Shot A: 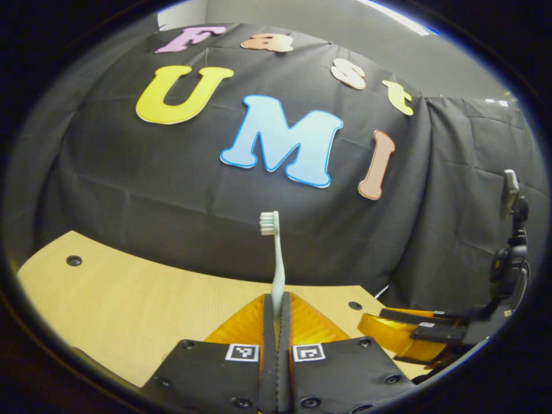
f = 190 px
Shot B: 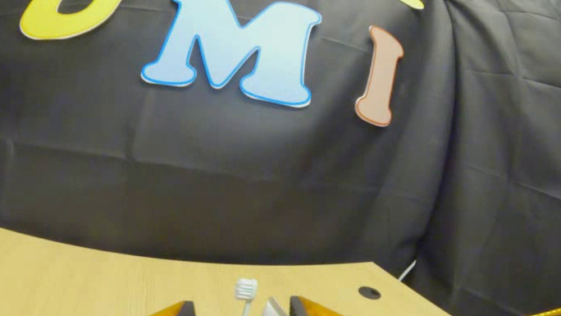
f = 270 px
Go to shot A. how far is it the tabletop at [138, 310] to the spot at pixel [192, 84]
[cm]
~85.3 cm
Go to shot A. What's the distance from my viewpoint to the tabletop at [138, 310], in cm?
~25.7 cm
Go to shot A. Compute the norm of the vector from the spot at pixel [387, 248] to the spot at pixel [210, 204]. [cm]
~86.7 cm
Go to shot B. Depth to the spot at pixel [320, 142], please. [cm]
~69.2 cm
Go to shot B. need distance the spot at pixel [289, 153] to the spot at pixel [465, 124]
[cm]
~70.4 cm
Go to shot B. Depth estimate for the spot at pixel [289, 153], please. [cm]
~66.5 cm
